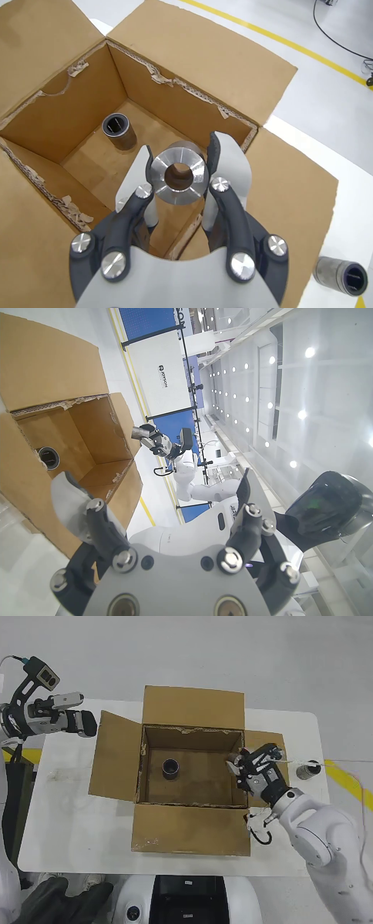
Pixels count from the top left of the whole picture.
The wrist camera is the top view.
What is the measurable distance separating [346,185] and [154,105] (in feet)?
1.53

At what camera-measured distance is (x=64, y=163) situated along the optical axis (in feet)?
1.16

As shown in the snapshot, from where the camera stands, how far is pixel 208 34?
0.876 ft

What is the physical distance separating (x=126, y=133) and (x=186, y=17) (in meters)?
0.23

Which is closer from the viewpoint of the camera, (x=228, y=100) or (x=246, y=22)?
(x=228, y=100)

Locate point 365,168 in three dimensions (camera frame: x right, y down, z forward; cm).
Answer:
(117.1, 9.5, 104.6)

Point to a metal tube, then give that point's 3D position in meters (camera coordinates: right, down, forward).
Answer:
(179, 180), at (-0.005, 0.016, 0.102)

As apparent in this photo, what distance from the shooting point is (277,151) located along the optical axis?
0.22 metres

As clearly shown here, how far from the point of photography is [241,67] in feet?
0.82

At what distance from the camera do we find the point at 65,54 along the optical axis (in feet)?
0.83

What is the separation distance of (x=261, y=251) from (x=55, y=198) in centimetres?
22.2

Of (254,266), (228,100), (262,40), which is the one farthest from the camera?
(262,40)

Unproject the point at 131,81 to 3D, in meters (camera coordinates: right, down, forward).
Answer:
(-0.118, -0.150, 0.346)

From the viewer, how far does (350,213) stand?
1.136 feet

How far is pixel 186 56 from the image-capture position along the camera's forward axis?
0.26 m

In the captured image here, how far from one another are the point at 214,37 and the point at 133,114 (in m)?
0.24

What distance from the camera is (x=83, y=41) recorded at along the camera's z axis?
0.26 m

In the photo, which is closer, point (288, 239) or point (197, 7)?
point (288, 239)
